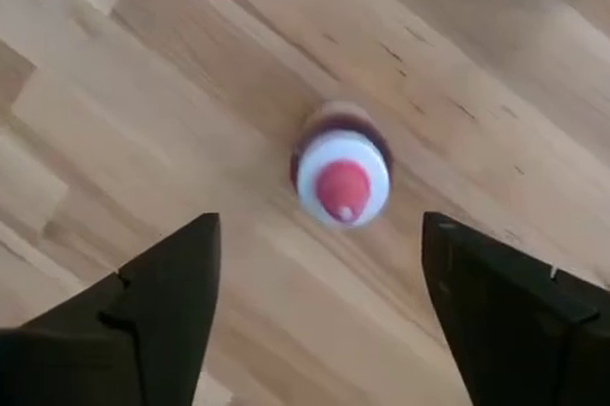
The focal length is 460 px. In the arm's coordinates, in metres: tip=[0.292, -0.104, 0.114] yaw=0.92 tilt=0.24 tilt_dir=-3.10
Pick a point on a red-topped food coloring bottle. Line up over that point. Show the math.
Red-topped food coloring bottle: at (339, 179)
Spot straight below the gripper: (326, 210)
Error right in the picture ≈ 0.003 m
Error up in the picture ≈ 0.008 m
Picture right, in the arm's axes = (cos(yaw), sin(yaw)) = (cos(0.92), sin(0.92)) = (0.606, 0.796)
Picture up, in the arm's axes = (-sin(yaw), cos(yaw)) = (-0.796, 0.606)
Move = error right × picture right + error up × picture up = 0.003 × (0.606, 0.796) + 0.008 × (-0.796, 0.606) = (-0.005, 0.007) m
New position = tip + move = (0.292, -0.104) + (-0.005, 0.007) = (0.287, -0.097) m
Length of the move = √((-0.005)² + 0.007²) = 0.009 m
Lined up to begin with (within 0.02 m)? 0.009 < 0.02, so yes
